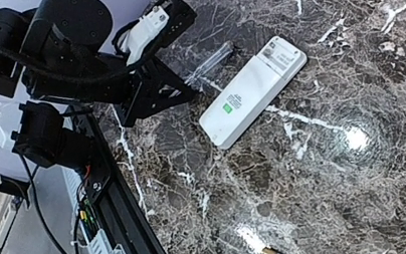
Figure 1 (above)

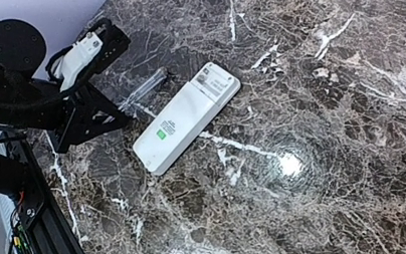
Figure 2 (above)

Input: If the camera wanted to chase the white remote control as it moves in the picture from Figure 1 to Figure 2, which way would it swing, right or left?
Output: left
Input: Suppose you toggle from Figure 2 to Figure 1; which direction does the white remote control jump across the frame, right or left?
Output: right
